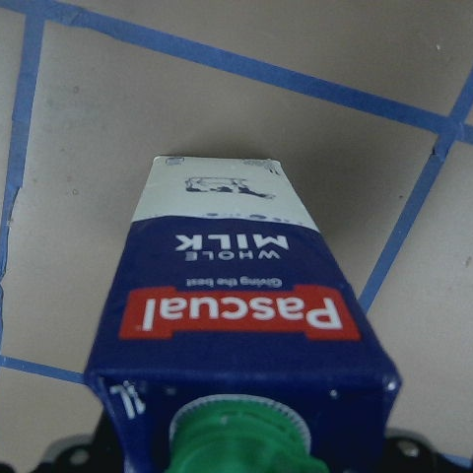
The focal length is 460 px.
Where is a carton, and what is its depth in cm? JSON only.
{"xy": [231, 307], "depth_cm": 11.8}
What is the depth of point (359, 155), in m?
0.27
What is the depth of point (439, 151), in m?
0.26
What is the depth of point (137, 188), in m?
0.28
